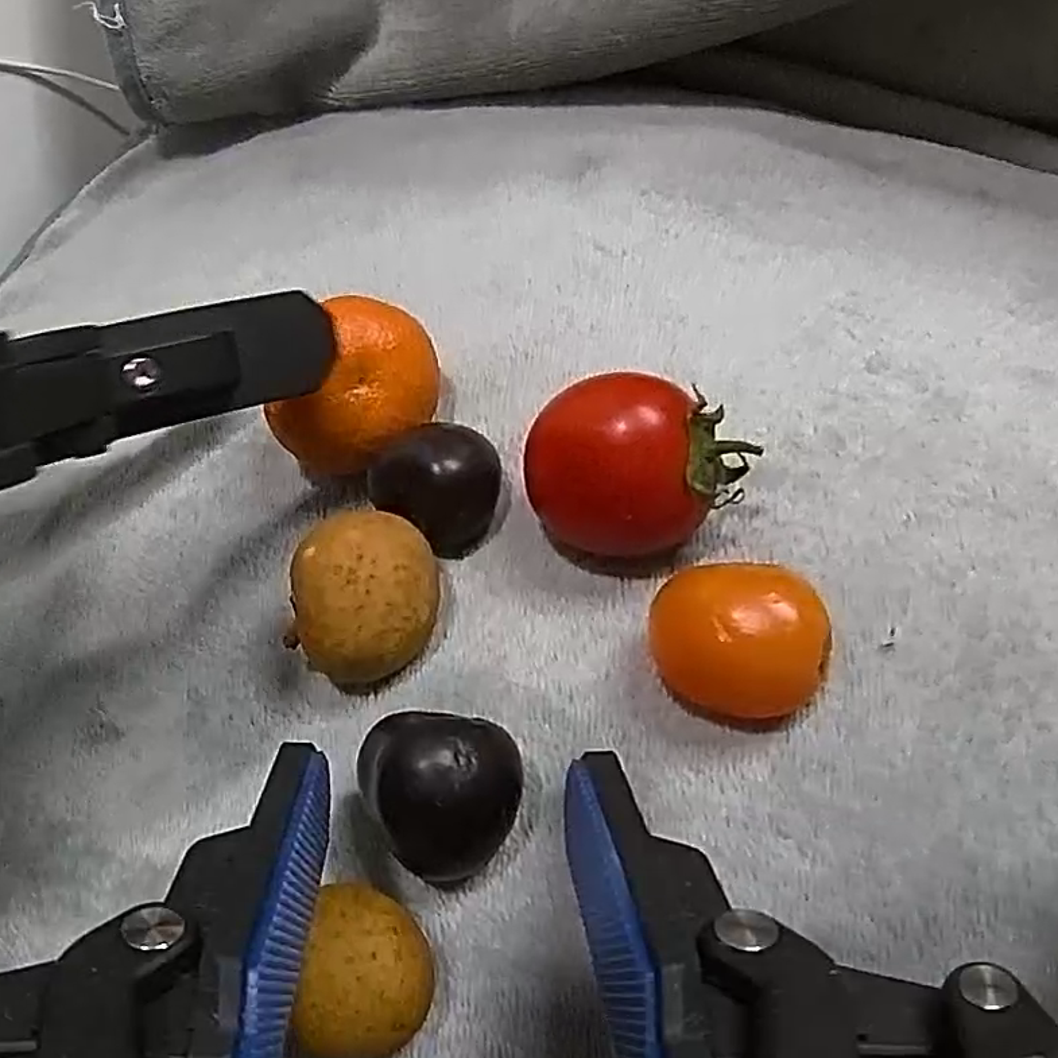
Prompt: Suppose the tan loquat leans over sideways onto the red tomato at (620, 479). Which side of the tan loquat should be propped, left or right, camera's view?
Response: Right

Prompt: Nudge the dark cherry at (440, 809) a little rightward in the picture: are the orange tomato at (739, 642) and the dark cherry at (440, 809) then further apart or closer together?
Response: Closer together

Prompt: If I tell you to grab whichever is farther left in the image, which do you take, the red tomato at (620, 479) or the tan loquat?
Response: The tan loquat

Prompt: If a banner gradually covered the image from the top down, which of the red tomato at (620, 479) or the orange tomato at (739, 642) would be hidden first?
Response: The red tomato

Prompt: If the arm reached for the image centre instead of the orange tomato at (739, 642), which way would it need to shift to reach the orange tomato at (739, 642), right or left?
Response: Right

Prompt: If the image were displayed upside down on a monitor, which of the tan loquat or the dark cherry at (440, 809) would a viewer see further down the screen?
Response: The dark cherry

